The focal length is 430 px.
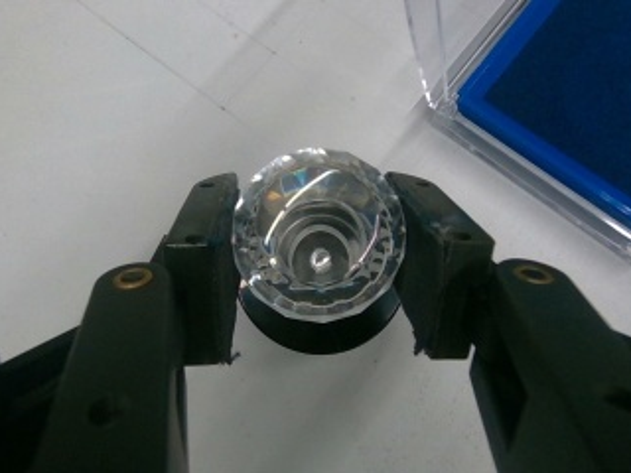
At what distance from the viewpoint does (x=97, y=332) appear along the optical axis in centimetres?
6.2

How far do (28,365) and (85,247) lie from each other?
0.314ft

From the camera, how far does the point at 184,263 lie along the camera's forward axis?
3.09 inches

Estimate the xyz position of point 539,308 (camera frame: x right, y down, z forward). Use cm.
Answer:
(3.6, 1.2, 7.0)

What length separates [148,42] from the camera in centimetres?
16.9

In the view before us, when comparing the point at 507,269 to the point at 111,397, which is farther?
the point at 507,269

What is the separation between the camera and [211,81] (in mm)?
165

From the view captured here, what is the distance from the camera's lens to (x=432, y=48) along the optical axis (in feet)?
0.43

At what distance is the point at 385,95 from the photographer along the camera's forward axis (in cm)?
16.4

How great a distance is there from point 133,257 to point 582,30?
17.6 centimetres

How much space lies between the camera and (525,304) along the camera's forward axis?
71 millimetres

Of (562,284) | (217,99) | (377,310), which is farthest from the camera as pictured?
(217,99)

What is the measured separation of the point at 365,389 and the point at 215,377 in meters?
0.05

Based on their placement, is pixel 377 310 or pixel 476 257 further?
pixel 377 310

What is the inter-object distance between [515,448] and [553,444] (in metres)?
0.01

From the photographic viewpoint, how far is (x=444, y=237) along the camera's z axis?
0.08 m

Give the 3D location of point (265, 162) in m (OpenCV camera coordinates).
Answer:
(-0.019, -0.028, 0.159)

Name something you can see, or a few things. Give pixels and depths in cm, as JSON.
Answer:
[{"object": "stamp", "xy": [318, 245], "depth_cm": 9.2}]
